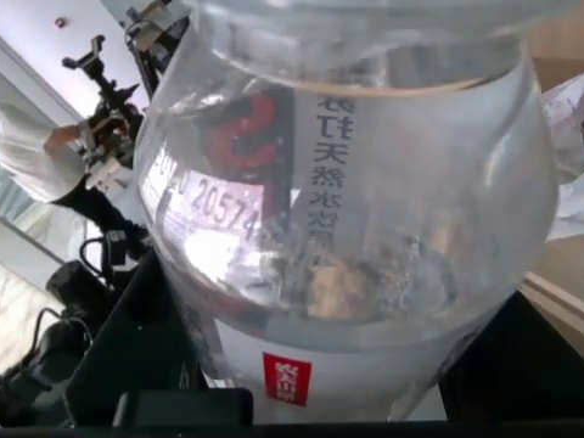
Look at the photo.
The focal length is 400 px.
> How far does the spot at (18, 145) sit from the spot at (583, 290)?
A. 4.23 m
B. 1.41 m
C. 2.44 m
D. 7.32 m
C.
> is the spot at (10, 167) more distant from the lens than the spot at (583, 290)
A. No
B. Yes
B.
> Find the distance between the spot at (580, 207) and the camera.
A. 0.57 m
B. 1.23 m
A.
> The spot at (18, 145) — depth?
A. 0.95 m
B. 2.04 m
C. 1.39 m
D. 0.64 m
B.
